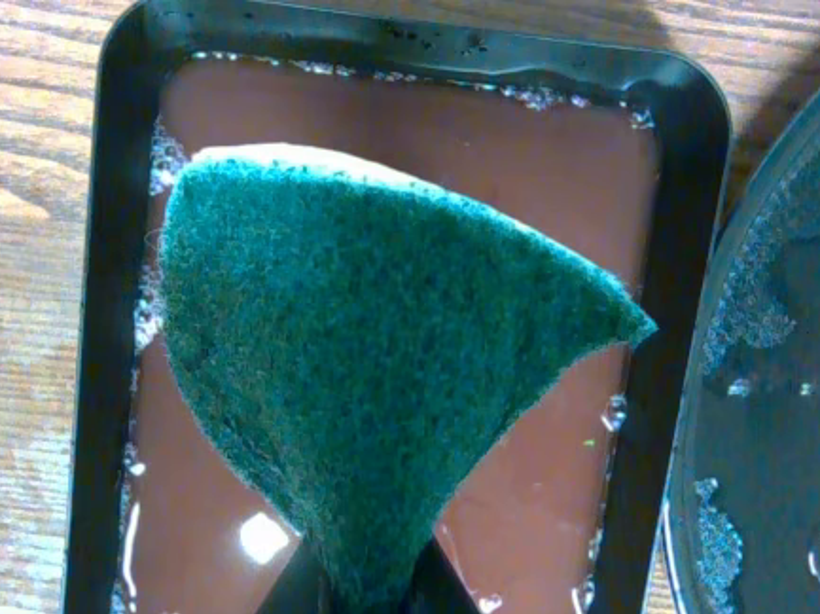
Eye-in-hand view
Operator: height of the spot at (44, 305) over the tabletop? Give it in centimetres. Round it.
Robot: 0
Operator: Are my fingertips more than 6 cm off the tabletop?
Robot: yep
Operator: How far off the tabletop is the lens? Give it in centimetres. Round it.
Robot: 22
